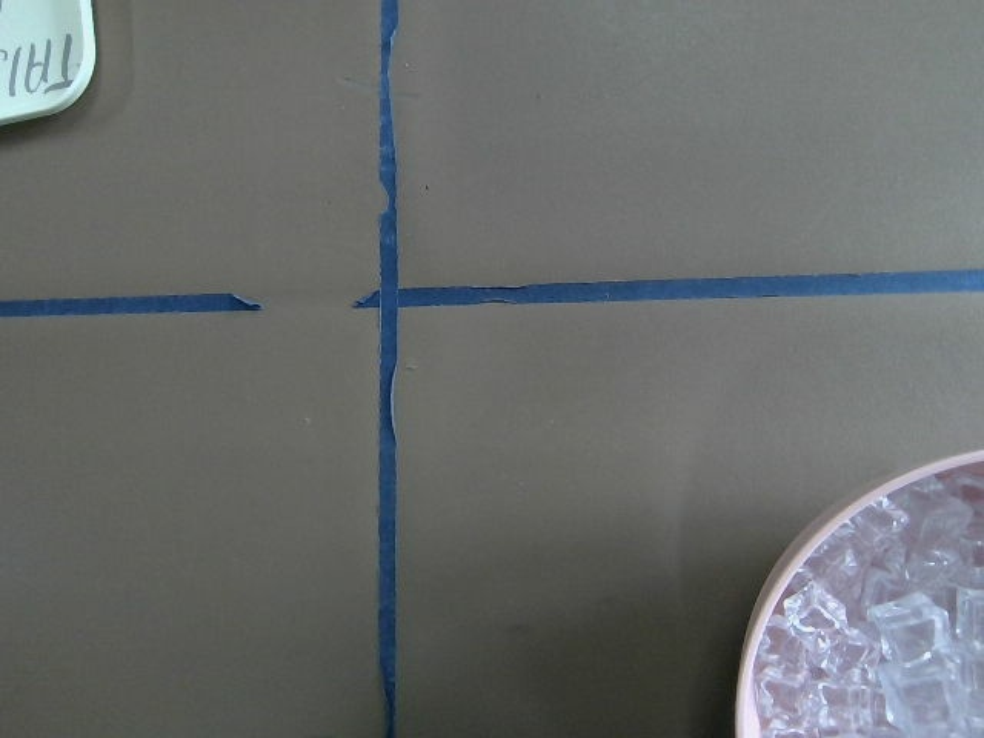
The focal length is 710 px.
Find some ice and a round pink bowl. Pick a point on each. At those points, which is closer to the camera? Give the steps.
Ice: pixel (914, 623), depth ≈ 28.1 cm
Round pink bowl: pixel (780, 577), depth ≈ 25.1 cm
Comparison: 25.1 < 28.1
Closer to the camera: round pink bowl
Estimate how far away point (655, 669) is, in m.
0.352
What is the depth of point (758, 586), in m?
0.343
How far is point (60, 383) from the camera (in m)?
0.415
